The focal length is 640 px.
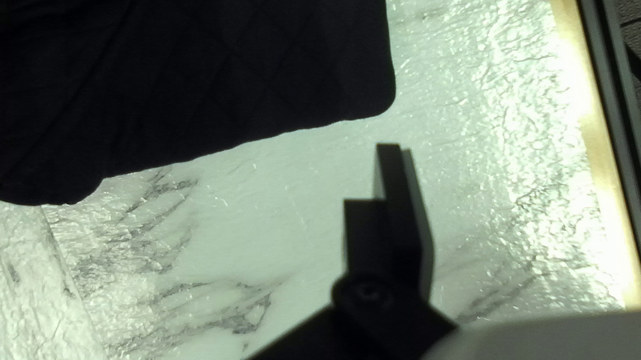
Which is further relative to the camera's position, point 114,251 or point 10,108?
point 114,251

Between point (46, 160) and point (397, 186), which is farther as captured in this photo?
point (46, 160)

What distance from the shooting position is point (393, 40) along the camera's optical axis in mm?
362

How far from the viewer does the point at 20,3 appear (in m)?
0.309

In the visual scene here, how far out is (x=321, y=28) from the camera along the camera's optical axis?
1.120 ft

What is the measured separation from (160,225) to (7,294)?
0.095m

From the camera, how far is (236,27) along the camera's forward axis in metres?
0.335

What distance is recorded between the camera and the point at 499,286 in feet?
1.305

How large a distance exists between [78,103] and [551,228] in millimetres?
280

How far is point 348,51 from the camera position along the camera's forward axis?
345 mm

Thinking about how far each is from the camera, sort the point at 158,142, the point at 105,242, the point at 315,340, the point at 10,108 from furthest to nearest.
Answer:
the point at 105,242 > the point at 158,142 > the point at 10,108 > the point at 315,340

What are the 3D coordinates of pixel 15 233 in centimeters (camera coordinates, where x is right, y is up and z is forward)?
(-17.1, -3.0, 36.0)

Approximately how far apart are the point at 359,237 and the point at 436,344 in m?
0.040

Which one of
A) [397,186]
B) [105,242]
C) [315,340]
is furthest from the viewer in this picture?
[105,242]

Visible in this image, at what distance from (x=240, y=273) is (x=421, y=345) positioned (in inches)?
11.64

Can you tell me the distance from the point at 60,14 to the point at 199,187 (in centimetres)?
11.5

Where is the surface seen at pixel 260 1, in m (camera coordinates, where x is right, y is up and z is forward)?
(-0.031, 0.093, 0.335)

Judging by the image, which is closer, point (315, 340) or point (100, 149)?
point (315, 340)

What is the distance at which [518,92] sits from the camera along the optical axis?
376 mm

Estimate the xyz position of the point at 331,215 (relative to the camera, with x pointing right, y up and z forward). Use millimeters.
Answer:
(6, -21, 378)

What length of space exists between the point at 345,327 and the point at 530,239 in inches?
12.61

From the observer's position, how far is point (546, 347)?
0.073 meters

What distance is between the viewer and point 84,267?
0.368 meters
